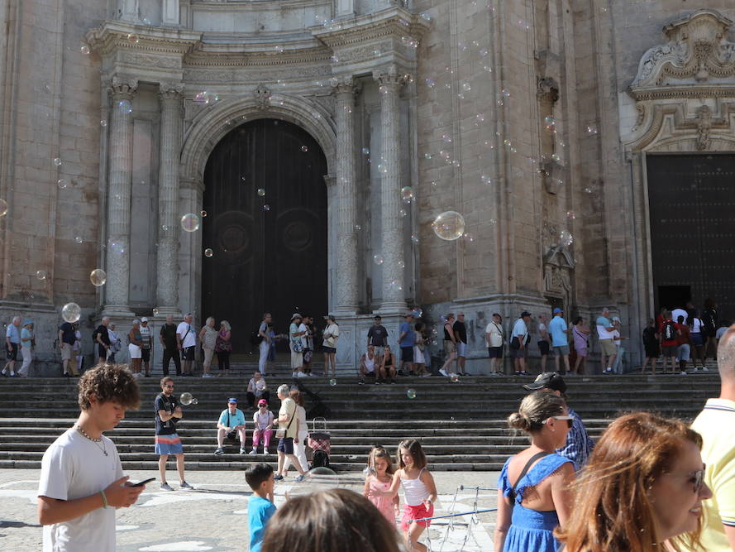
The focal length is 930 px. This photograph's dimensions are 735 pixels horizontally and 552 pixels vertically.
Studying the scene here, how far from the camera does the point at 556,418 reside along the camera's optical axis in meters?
4.83

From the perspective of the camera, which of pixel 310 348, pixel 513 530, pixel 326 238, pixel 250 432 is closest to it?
pixel 513 530

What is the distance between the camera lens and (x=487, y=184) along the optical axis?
22488mm

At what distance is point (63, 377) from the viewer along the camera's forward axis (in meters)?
20.4

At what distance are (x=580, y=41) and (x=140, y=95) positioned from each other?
1197cm

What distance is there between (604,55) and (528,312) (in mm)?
8172

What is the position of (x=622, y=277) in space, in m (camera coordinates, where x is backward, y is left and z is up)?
(-24.62, -6.55, -0.04)

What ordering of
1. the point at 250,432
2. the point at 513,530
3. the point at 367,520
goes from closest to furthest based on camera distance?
the point at 367,520 < the point at 513,530 < the point at 250,432

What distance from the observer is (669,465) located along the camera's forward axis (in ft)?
8.20

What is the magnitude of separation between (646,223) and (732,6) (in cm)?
611

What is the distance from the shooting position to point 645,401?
1785 cm

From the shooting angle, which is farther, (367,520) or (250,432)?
(250,432)

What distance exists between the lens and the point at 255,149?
1029 inches

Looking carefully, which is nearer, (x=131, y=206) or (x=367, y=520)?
(x=367, y=520)

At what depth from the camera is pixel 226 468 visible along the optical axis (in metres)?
15.1

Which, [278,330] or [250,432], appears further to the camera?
[278,330]

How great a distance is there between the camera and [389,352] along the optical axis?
783 inches

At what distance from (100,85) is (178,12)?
114 inches

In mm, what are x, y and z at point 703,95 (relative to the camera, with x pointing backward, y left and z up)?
(-24859, -8645, 4660)

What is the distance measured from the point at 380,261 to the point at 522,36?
21.6 feet

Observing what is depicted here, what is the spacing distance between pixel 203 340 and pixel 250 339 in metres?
3.16

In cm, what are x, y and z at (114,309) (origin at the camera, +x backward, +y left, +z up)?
(-2311, 636, -85)

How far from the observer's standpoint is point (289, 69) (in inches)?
1005
